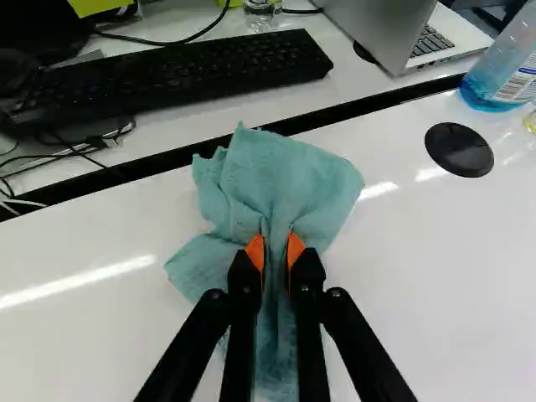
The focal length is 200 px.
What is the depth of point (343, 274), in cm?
20.4
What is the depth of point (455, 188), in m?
0.24
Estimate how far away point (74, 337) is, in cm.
18.1
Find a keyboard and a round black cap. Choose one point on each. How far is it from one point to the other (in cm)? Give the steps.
Keyboard: pixel (167, 76), depth ~ 26.3 cm
Round black cap: pixel (460, 151), depth ~ 26.0 cm
Difference in the image plane ~ 40.0 cm
Depth difference = 26.3 - 26.0 = 0.3 cm
Total distance = sqrt(difference in the image plane**2 + depth difference**2) = sqrt(40.0**2 + 0.3**2) = 40.0 cm
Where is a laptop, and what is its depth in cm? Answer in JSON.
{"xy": [402, 34], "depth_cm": 26.0}
